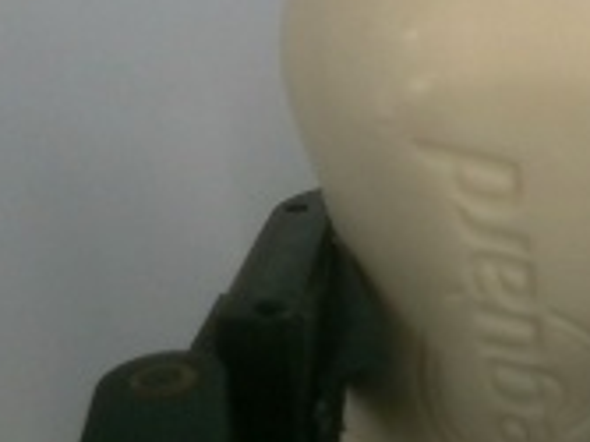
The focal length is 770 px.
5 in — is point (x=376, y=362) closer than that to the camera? Yes
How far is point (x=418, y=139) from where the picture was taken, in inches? That's 2.9 in.
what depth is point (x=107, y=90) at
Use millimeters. Somewhere near 149 mm.
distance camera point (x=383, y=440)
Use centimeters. Approximately 9.0 cm.
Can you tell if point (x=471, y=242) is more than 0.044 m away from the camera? Yes
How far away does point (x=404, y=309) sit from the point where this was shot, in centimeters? It's about 8.3 cm away.
